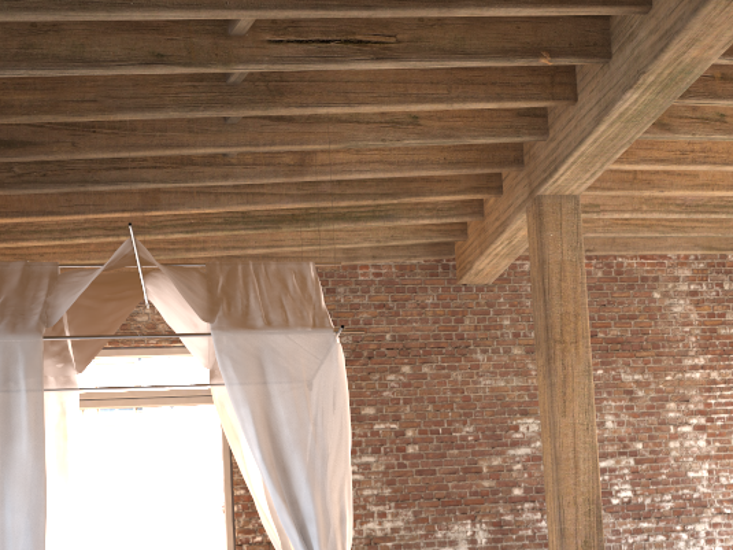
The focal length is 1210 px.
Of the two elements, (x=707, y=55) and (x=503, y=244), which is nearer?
(x=707, y=55)

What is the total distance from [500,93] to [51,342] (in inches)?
122

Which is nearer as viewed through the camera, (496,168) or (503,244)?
(496,168)

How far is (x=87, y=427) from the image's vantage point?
970 centimetres

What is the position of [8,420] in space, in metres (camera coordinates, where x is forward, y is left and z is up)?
(6.12, 1.73, -0.72)

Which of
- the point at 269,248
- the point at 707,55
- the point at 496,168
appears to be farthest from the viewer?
the point at 269,248

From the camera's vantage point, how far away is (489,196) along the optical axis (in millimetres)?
8595

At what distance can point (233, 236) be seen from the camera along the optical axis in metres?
9.45

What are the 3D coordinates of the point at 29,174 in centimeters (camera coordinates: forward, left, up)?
(757, 197, 56)

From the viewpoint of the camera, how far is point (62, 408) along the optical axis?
312 inches

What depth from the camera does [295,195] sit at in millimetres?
8362

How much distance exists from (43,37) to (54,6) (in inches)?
23.9

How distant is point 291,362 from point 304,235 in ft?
10.7

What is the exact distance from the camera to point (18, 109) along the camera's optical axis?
6.44 m

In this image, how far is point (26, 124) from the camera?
7.03m

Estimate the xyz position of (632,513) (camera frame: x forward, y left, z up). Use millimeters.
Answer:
(10004, -2262, -2017)

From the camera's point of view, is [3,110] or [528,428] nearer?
[3,110]

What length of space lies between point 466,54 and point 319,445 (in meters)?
2.11

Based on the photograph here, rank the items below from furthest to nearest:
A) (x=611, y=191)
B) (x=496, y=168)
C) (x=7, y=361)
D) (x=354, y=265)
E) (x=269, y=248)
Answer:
1. (x=354, y=265)
2. (x=269, y=248)
3. (x=611, y=191)
4. (x=496, y=168)
5. (x=7, y=361)

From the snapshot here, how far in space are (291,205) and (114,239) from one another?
1324mm

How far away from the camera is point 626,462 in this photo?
33.1 feet

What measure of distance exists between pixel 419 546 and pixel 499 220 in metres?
2.83

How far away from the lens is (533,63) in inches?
248
